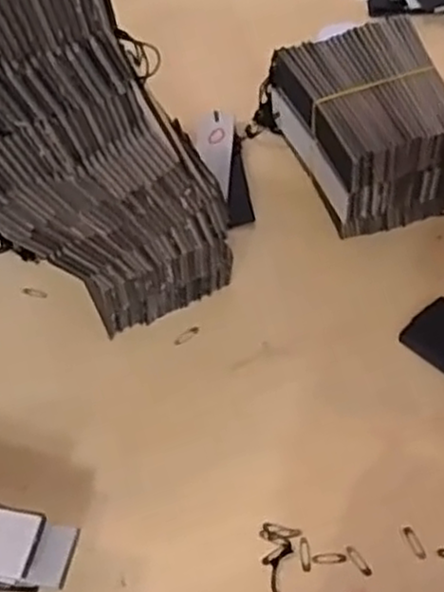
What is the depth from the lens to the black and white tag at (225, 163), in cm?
61.6
